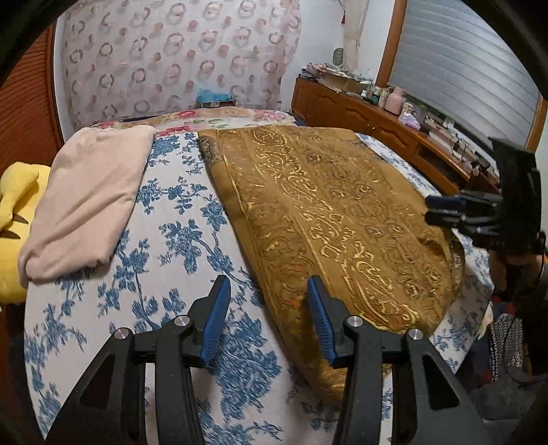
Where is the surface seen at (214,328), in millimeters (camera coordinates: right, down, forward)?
(-22, 40, 80)

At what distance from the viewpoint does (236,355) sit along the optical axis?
116 mm

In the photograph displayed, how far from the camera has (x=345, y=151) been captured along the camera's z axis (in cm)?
30.7

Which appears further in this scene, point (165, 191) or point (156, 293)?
point (165, 191)

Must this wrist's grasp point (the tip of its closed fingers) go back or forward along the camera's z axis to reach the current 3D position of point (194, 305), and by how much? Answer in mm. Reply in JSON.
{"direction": "back", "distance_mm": 43}

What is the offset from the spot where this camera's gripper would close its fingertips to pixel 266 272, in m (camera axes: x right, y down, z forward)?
(-0.001, -0.007, 0.012)

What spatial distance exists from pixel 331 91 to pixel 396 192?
1.675 meters

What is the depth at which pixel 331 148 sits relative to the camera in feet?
0.998

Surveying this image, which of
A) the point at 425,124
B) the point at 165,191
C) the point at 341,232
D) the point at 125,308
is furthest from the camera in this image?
the point at 425,124

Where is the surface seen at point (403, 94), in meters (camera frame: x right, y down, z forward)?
(1.130, -1.136, 1.223)

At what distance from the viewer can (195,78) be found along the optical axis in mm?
1418

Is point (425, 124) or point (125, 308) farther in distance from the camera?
point (425, 124)

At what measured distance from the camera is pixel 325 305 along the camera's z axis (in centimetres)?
8.8

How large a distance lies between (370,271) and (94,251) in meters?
0.218

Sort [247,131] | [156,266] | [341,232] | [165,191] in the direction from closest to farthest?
[156,266]
[341,232]
[165,191]
[247,131]

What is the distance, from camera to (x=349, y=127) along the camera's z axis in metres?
1.422

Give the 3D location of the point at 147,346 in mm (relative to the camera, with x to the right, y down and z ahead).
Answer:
(-47, 45, 64)

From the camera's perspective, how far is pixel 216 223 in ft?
0.611

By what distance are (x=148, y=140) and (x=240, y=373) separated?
284 mm

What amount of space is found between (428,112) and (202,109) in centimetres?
168.2

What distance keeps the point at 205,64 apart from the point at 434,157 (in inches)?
74.87

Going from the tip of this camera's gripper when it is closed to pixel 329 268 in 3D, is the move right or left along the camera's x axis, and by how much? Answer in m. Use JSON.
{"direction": "right", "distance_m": 0.042}

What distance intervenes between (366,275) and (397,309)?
0.118ft

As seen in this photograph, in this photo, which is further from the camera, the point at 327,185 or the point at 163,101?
the point at 163,101

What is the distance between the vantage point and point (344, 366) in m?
0.064

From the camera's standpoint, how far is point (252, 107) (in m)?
1.816

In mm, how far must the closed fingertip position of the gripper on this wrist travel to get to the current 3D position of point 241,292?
26
